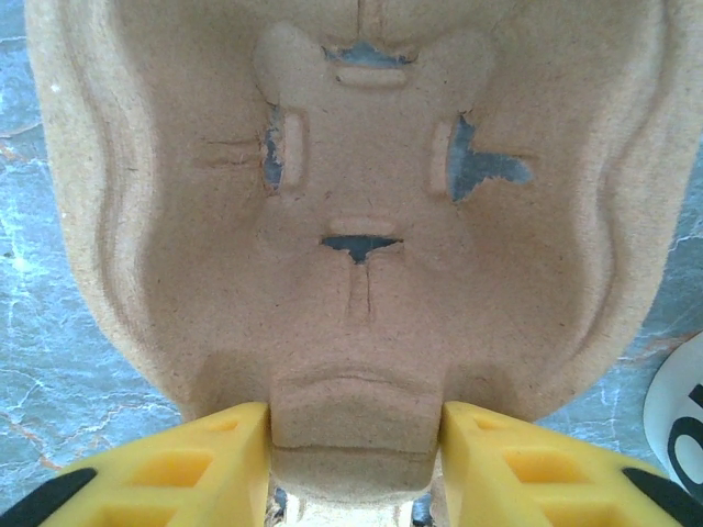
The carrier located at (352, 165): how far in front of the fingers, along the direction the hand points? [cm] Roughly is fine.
4 cm
